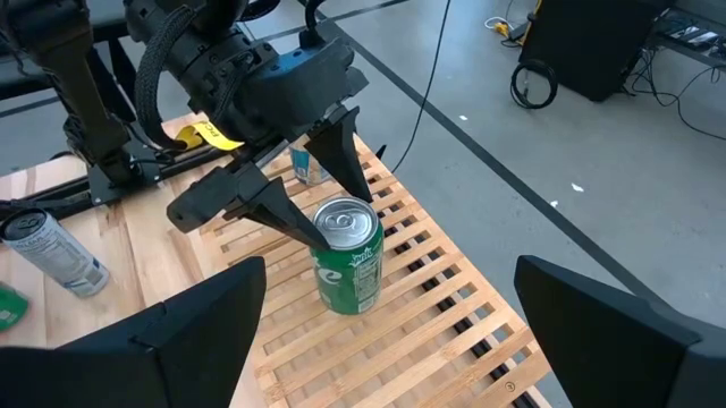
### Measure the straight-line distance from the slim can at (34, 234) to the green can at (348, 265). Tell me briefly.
About 445 mm apart.

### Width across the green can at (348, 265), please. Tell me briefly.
Probably around 57 mm.

